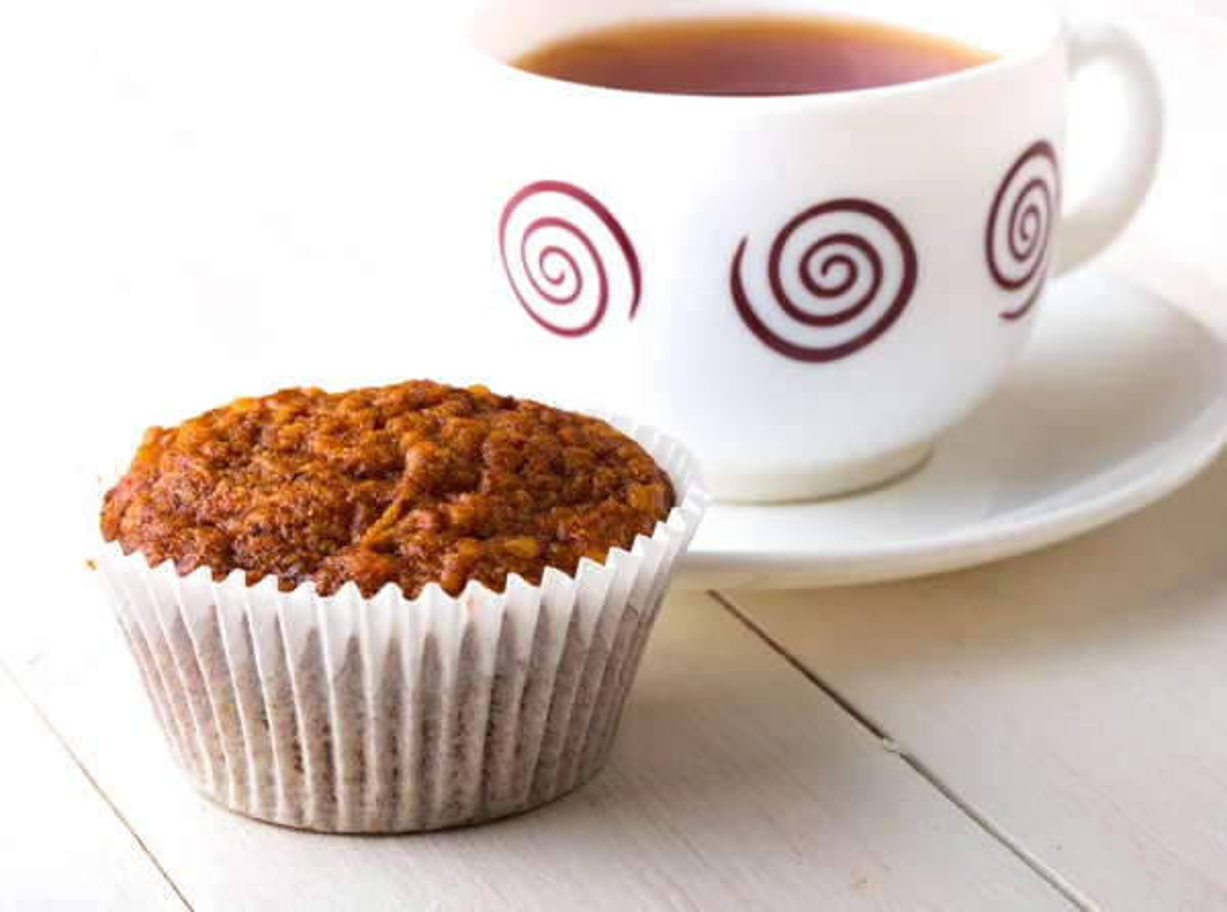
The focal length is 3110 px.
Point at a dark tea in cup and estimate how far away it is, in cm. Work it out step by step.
Position in the image: (751, 58)
Edge pixels: (514, 62), (992, 54)
Span in pixels = √((992 - 514)² + (62 - 54)²) = 478 px
Real span ≈ 7.0 cm
Depth = focal length · real span / span in pixels = 3110 · 7.0 / 478 = 45.5 cm
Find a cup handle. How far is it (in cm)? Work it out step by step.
Position in the image: (1131, 154)
Edge pixels: (1095, 254), (1127, 35)
Span in pixels = √((1127 - 1095)² + (254 - 35)²) = 221 px
Real span ≈ 3.3 cm
Depth = focal length · real span / span in pixels = 3110 · 3.3 / 221 = 46.4 cm
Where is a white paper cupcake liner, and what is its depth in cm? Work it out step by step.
Position in the image: (397, 679)
Edge pixels: (158, 710), (643, 649)
Span in pixels = √((643 - 158)² + (710 - 649)²) = 489 px
Real span ≈ 5.8 cm
Depth = focal length · real span / span in pixels = 3110 · 5.8 / 489 = 36.9 cm
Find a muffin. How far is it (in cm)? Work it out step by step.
Position in the image: (391, 598)
Edge pixels: (121, 622), (673, 569)
Span in pixels = √((673 - 121)² + (622 - 569)²) = 555 px
Real span ≈ 6.7 cm
Depth = focal length · real span / span in pixels = 3110 · 6.7 / 555 = 37.5 cm
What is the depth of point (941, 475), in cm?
45.2
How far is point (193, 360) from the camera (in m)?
0.50
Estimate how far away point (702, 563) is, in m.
0.40
